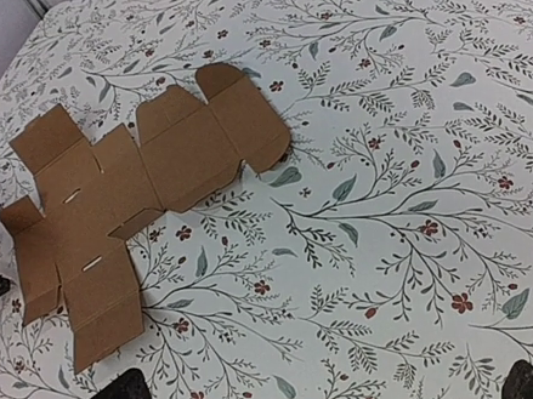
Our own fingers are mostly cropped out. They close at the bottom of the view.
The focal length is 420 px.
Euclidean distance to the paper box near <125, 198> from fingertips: 41.5 cm.
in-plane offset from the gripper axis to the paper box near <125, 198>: Left: 22.4 cm; down: 11.4 cm.
